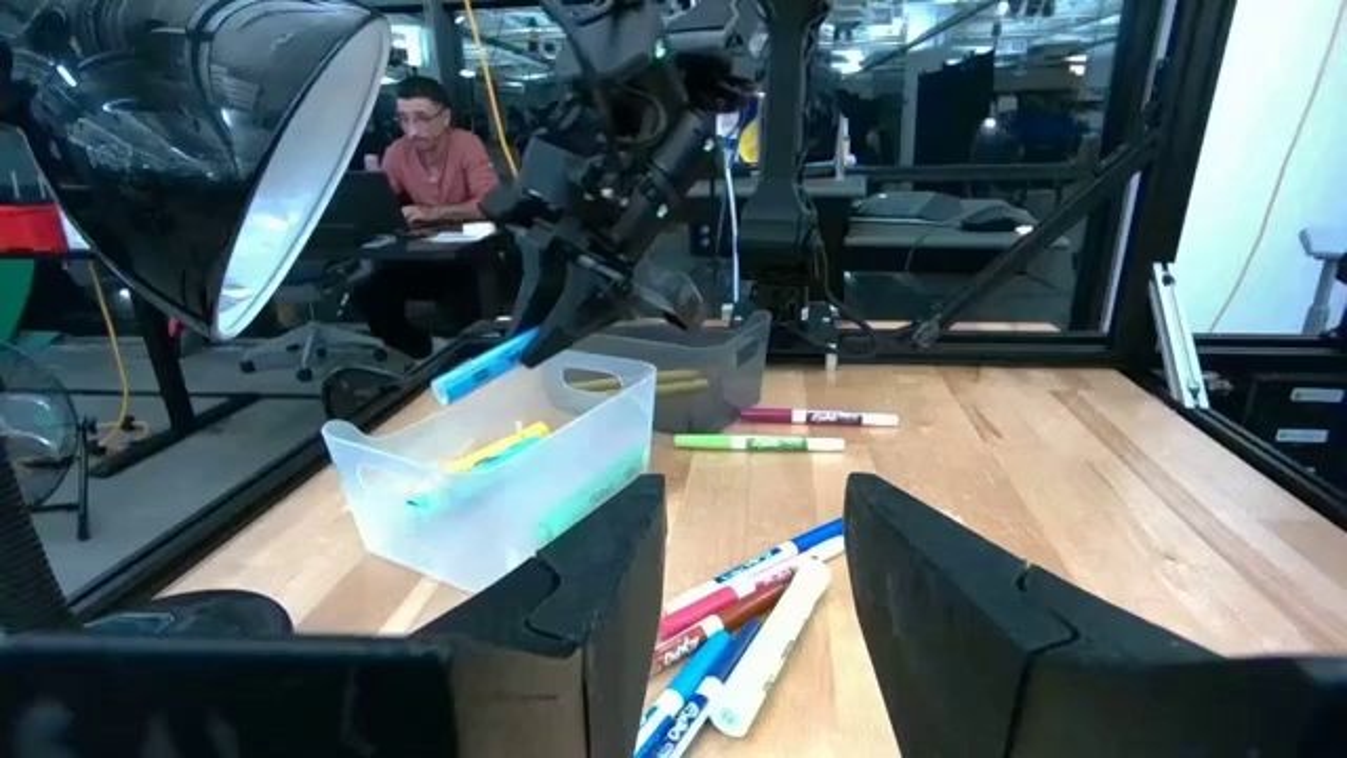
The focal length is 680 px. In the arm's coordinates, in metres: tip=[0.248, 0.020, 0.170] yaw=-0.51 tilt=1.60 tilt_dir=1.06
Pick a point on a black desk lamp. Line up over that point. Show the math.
Black desk lamp: pixel (232, 146)
Spot straight below the gripper: below the picture
Error right in the picture ≈ -0.145 m
Error up in the picture ≈ 0.117 m
Picture right, in the arm's axes = (cos(yaw), sin(yaw)) = (cos(-0.51), sin(-0.51)) = (0.873, -0.488)
Picture up, in the arm's axes = (-sin(yaw), cos(yaw)) = (0.488, 0.873)
Move = error right × picture right + error up × picture up = -0.145 × (0.873, -0.488) + 0.117 × (0.488, 0.873) = (-0.069, 0.173) m
Goal = tip + move = (0.248, 0.020) + (-0.069, 0.173) = (0.179, 0.193) m
Distance to move = √((-0.069)² + 0.173²) = 0.186 m
Lined up already (within 0.02 m)? 0.186 ≥ 0.02, so no
